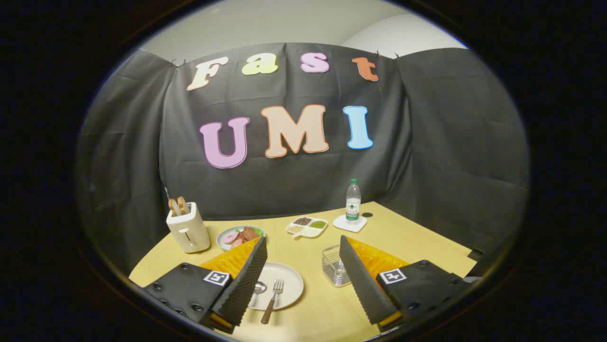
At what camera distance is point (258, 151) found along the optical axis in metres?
0.804

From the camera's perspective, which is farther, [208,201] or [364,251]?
[208,201]

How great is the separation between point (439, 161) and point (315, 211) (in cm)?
93.5

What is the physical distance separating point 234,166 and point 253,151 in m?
0.140

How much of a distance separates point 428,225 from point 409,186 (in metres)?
0.390

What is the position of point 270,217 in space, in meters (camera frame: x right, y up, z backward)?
(-0.214, -0.269, -0.867)

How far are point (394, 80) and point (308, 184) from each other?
1.204 metres

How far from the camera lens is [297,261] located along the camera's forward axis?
42.4 cm

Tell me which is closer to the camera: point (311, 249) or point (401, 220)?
point (311, 249)

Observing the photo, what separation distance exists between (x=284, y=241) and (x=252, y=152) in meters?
0.545

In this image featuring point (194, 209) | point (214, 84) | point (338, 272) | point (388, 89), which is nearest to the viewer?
point (338, 272)

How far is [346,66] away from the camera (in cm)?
81.8

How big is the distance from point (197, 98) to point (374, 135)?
1197 millimetres

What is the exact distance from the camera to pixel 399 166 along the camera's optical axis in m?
0.963

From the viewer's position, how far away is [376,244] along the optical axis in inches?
18.63

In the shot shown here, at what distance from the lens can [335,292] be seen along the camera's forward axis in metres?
0.272

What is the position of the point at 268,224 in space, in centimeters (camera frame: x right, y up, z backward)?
(-18.9, -26.8, -71.7)

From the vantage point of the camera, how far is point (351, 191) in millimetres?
633

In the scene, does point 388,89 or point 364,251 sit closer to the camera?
point 364,251

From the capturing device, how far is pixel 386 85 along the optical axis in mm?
892

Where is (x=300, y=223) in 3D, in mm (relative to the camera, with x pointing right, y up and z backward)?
(-28, -242, -675)

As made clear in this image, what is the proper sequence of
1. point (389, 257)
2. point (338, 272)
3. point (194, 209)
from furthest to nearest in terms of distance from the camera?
point (194, 209)
point (338, 272)
point (389, 257)

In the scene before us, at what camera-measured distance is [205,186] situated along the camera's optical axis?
0.767m
